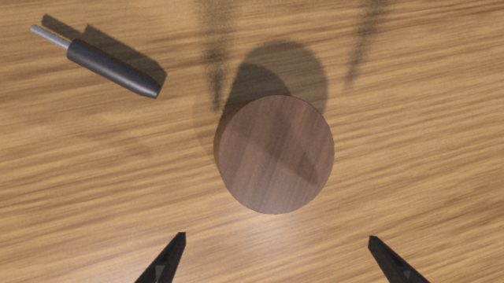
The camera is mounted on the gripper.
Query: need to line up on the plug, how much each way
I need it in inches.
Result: 3.0 inches to the left, 2.5 inches up
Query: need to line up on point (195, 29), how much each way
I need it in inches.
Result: 1.5 inches to the left, 3.2 inches up
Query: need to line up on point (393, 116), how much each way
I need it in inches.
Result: 3.1 inches to the right, 1.3 inches up
